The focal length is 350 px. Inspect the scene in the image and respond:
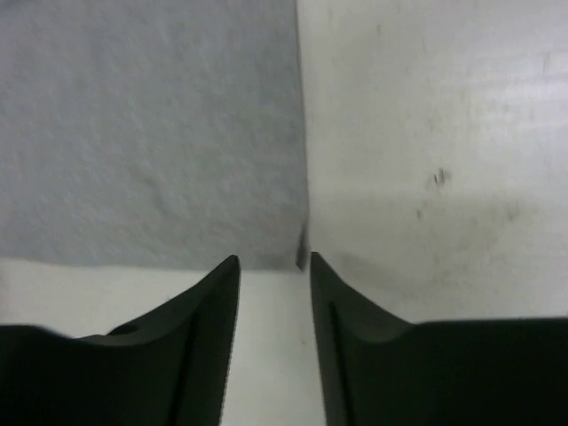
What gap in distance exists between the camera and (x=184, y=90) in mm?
223

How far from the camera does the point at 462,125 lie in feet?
0.49

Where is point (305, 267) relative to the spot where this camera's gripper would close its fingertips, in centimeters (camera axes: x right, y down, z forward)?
(1.6, 0.9, 4.7)

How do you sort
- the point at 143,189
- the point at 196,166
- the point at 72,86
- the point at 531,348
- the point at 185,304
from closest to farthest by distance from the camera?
1. the point at 531,348
2. the point at 185,304
3. the point at 196,166
4. the point at 143,189
5. the point at 72,86

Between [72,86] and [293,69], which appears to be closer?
[293,69]

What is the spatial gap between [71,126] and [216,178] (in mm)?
157

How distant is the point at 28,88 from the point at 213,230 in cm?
23.9

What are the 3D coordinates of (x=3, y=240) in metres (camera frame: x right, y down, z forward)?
(-0.298, 0.026, 0.365)

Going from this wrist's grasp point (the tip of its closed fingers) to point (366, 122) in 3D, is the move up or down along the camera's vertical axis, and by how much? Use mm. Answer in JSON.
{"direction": "up", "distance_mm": 65}

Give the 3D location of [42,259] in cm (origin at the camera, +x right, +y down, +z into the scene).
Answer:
(-23.3, 4.2, 33.0)

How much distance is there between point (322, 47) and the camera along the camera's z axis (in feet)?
0.58

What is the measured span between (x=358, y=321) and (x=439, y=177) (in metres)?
0.10

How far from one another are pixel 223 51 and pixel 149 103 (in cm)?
6.9

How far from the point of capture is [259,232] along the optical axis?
20.8 centimetres

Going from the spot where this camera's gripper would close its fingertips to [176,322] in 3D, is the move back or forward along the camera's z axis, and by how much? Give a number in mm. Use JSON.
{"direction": "back", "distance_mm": 70}

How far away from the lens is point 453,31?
0.486 ft

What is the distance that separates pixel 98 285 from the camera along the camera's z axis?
0.29m

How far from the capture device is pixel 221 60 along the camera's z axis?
0.21 metres

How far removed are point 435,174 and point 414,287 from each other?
55 millimetres

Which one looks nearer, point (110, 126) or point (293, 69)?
point (293, 69)

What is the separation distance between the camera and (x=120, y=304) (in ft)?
0.92

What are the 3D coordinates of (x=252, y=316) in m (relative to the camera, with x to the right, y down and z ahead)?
(-0.021, 0.063, 0.218)

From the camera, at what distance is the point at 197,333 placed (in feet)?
0.27

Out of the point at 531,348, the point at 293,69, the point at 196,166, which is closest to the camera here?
the point at 531,348

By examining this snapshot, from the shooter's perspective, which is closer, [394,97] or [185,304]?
[185,304]

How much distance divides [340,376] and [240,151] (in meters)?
0.16

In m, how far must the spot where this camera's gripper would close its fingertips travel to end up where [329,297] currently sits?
0.06
